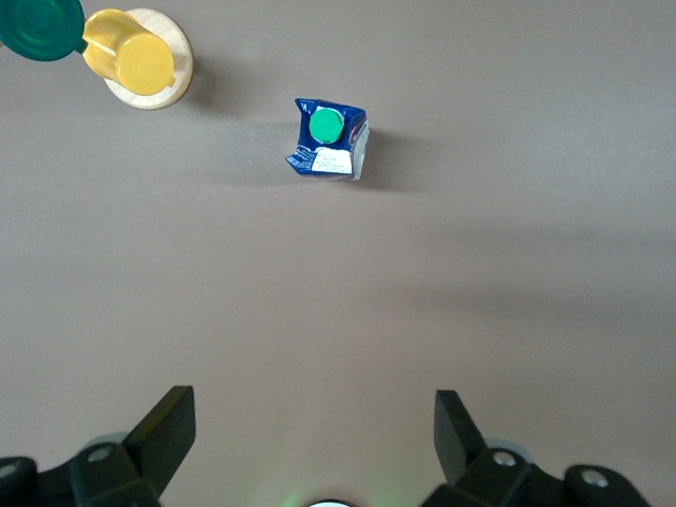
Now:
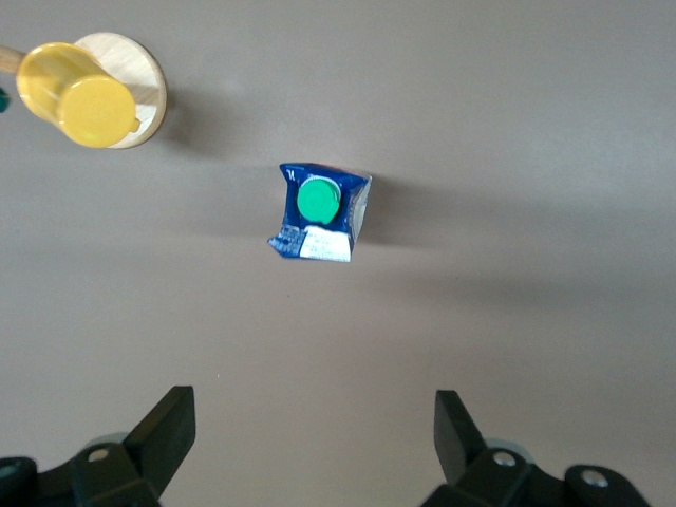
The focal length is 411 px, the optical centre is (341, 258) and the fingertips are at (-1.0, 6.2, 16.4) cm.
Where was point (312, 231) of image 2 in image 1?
[321, 151]
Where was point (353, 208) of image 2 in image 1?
[354, 137]
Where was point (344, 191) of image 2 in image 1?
[347, 119]
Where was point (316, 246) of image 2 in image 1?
[324, 162]
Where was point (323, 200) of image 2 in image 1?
[330, 123]
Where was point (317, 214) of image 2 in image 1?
[325, 135]
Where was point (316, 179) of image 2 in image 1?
[324, 109]
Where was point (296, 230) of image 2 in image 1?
[308, 151]
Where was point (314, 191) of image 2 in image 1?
[322, 117]
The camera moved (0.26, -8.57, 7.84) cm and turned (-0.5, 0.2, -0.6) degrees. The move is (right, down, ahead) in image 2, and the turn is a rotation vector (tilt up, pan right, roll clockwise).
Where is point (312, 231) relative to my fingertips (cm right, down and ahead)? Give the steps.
Same point in image 1: (321, 151)
Lens distortion: small
Without the rotation = (321, 151) rotated by (0.5, -0.2, 0.6) degrees = (321, 147)
Disparity in y = 147 - 231 = -84 px
Pixels from centre = 147 - 258 = -111 px
Depth = (focal length * move down - pixels from centre * move ahead) / disparity = (411 * (-8.57) - (-111) * 7.84) / (-84) = (-3522.27 - (-870.24)) / (-84) = -2652.03 / (-84) = 31.6 cm
Right of the camera = (x - centre x) * depth / focal length = (312 - 341) * 31.6 / 411 = -2.2 cm
Down from the camera = (y - centre y) * depth / focal length = (231 - 258) * 31.6 / 411 = -2.1 cm
From the fingertips = (right, down, depth) - fingertips = (-2.2, -2.1, 31.6) - (-1.0, 6.2, 16.4) = (-1.2, -8.3, 15.2) cm
Is that point where the fingertips would close? no
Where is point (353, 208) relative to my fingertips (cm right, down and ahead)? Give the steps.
Same point in image 1: (354, 137)
Lens distortion: small
Without the rotation = (354, 137) rotated by (0.5, -0.2, 0.6) degrees = (354, 133)
Disparity in y = 133 - 208 = -75 px
Pixels from centre = 133 - 258 = -125 px
Depth = (focal length * move down - pixels from centre * move ahead) / disparity = (411 * (-8.57) - (-125) * 7.84) / (-75) = (-3522.27 - (-980)) / (-75) = -2542.27 / (-75) = 33.9 cm
Right of the camera = (x - centre x) * depth / focal length = (353 - 341) * 33.9 / 411 = 1.0 cm
Down from the camera = (y - centre y) * depth / focal length = (208 - 258) * 33.9 / 411 = -4.1 cm
From the fingertips = (right, down, depth) - fingertips = (1.0, -4.1, 33.9) - (-1.0, 6.2, 16.4) = (2.0, -10.3, 17.5) cm
Is that point where the fingertips would close? no
